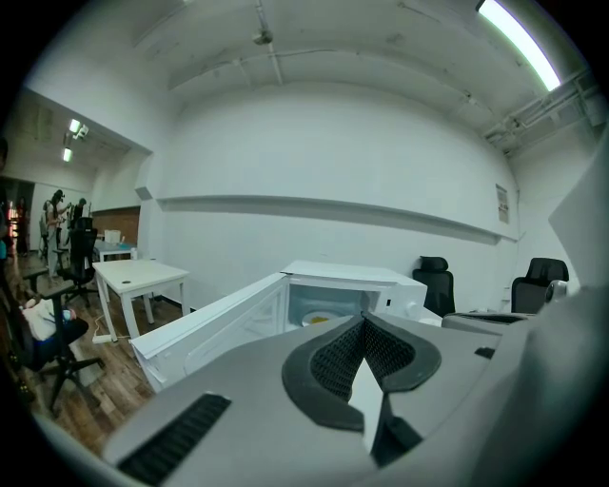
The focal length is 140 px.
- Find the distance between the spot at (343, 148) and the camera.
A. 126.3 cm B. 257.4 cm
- A.
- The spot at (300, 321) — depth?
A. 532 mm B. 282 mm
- A.
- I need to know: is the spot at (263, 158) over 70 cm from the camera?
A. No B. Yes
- B.
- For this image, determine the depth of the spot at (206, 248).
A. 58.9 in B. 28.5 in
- A.
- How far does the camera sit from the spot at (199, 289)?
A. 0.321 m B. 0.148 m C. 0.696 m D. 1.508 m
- D.
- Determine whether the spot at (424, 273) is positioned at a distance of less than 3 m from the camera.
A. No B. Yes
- B.
